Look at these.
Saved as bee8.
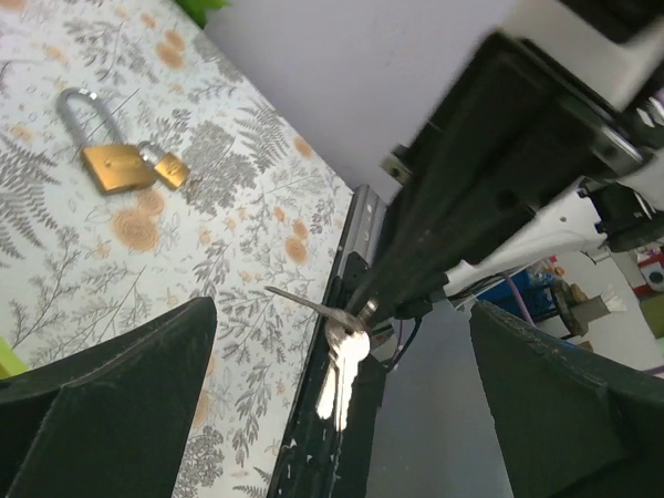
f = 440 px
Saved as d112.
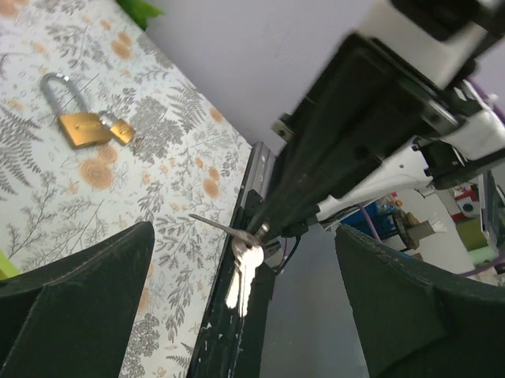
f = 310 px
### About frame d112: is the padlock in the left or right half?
left

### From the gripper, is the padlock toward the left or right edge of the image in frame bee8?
left

